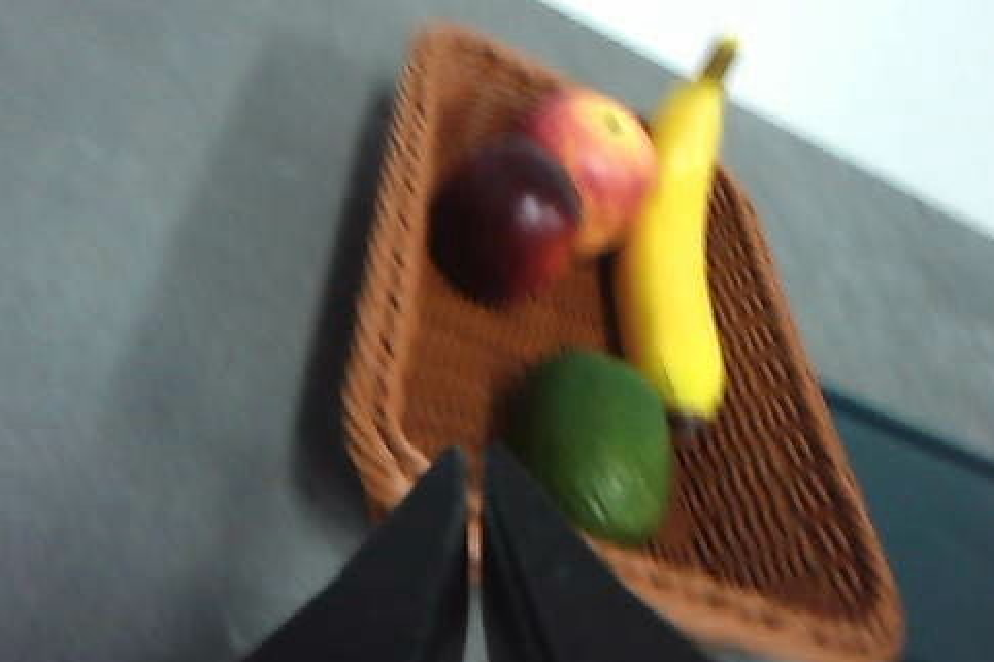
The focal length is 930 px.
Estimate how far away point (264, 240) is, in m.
0.366
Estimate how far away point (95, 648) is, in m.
0.233
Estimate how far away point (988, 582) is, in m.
0.456
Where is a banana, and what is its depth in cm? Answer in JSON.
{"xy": [675, 267], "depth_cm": 41.6}
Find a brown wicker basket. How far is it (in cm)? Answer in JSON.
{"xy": [788, 578], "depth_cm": 32.7}
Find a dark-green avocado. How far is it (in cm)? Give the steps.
Location: (594, 442)
Endpoints: (537, 366), (665, 516)
Size in the image = √((665 − 537)² + (516 − 366)²) = 197 px
Real size ≈ 6.4 cm
Distance = focal length × real size ÷ size in the image = 930 × 6.4 ÷ 197 = 30.2 cm
